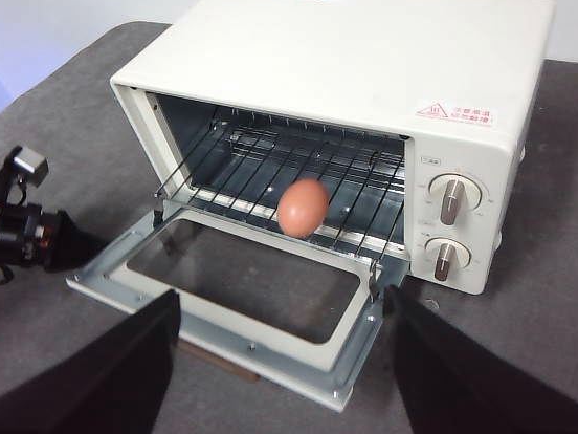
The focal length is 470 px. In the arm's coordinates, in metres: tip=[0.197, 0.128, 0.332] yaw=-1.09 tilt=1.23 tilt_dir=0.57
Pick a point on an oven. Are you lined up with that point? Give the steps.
Oven: pixel (356, 56)
Where the gripper would land if lowered straight down: below the picture
Gap right in the picture ≈ 0.043 m
Gap up in the picture ≈ 0.303 m
Picture right, in the arm's axes = (cos(yaw), sin(yaw)) = (cos(-1.09), sin(-1.09)) = (0.462, -0.887)
Picture up, in the arm's axes = (-sin(yaw), cos(yaw)) = (0.887, 0.462)
Move = gap right · picture right + gap up · picture up = 0.043 · (0.462, -0.887) + 0.303 · (0.887, 0.462) = (0.289, 0.102) m
Goal = tip + move = (0.197, 0.128) + (0.289, 0.102) = (0.486, 0.230) m
Distance to move = √(0.289² + 0.102²) = 0.306 m
Lined up (within 0.02 m)? 0.306 ≥ 0.02, so no
